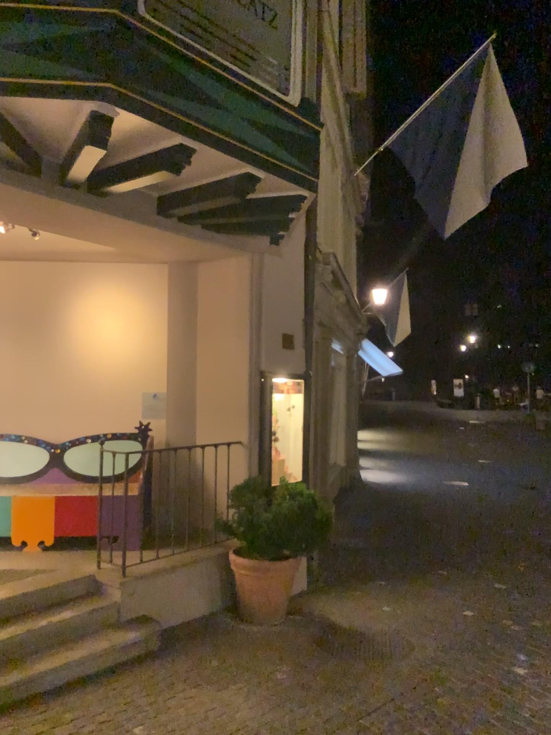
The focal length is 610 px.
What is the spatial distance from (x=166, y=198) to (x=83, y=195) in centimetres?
53

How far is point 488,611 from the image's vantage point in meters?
4.86

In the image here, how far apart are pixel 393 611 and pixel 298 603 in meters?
0.74

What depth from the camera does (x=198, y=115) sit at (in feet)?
11.1

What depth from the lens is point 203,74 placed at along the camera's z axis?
11.3 ft

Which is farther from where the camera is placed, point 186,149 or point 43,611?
point 43,611

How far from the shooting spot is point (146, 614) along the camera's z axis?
4.25 metres

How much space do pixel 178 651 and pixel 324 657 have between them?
944mm

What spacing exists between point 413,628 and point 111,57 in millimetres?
4143

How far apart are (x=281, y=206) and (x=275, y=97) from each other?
0.77m

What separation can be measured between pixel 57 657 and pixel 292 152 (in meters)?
3.47

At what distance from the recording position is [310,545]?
4715mm

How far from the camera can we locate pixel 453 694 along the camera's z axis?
3525 mm

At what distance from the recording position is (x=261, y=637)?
4.21 meters

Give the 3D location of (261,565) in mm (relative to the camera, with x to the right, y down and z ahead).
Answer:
(-97, 1524, 4531)

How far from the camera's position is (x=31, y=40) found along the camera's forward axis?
2.94m

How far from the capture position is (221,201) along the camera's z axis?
416cm

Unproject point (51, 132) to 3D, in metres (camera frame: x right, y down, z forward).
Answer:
(-1.19, -1.21, 3.27)

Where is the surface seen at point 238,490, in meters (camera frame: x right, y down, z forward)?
(-0.28, 1.01, 4.73)
